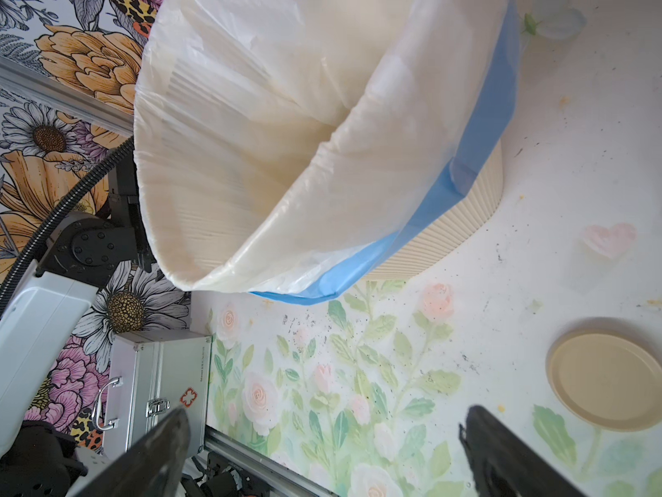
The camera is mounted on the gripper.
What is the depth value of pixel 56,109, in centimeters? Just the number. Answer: 61
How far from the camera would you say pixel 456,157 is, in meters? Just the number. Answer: 0.13
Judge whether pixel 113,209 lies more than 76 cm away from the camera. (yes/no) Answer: No
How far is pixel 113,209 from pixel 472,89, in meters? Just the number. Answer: 0.38
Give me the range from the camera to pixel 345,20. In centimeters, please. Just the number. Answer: 28
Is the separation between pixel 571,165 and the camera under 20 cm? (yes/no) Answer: No
